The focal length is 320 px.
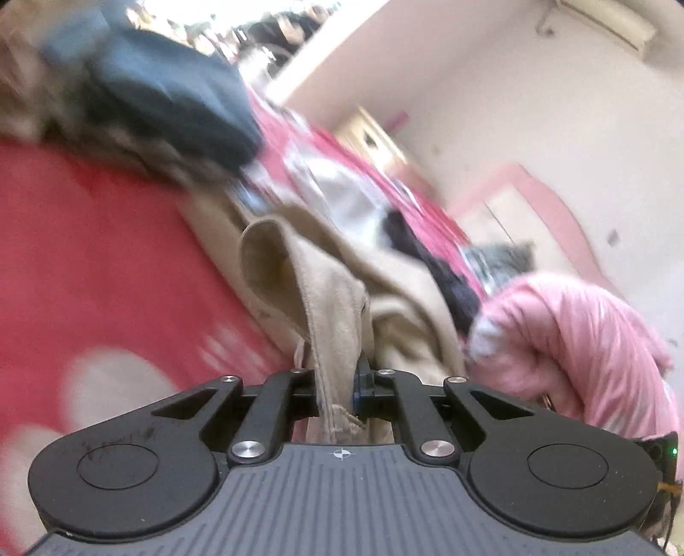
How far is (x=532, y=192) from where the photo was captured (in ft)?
4.498

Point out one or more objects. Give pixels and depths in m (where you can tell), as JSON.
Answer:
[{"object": "beige garment", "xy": [337, 299]}, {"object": "pale wall", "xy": [555, 128], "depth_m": 1.325}, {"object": "pink puffy sleeve", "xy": [576, 342], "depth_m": 0.478}]

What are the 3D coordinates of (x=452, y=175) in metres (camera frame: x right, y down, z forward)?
(0.635, -0.619, 1.727)

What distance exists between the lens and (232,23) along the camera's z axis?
1.507 meters

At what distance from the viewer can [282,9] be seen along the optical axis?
4.902ft

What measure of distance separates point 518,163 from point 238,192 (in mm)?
1598

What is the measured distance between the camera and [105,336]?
187 millimetres

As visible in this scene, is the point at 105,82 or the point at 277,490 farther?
the point at 105,82

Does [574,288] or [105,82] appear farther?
[574,288]

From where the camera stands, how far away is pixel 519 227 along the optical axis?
137.3 cm

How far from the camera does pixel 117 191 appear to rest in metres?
0.262

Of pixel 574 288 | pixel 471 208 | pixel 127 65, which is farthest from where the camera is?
pixel 471 208

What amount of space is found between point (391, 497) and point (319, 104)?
196.1cm

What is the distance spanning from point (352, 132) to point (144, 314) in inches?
68.62

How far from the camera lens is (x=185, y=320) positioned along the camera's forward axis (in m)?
0.252

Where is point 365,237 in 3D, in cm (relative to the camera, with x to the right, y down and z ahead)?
(4.1, -8.5, 61.9)

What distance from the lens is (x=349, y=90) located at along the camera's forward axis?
1661mm

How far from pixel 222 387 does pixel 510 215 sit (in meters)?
1.623
